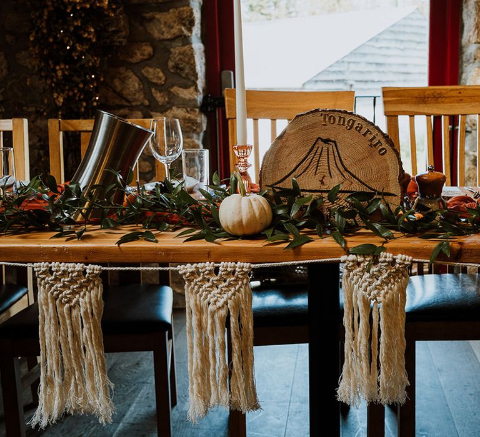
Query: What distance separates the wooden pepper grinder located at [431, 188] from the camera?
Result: 1.72 meters
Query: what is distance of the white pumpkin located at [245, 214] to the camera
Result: 1.59 meters
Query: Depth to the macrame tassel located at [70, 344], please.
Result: 1.65 meters
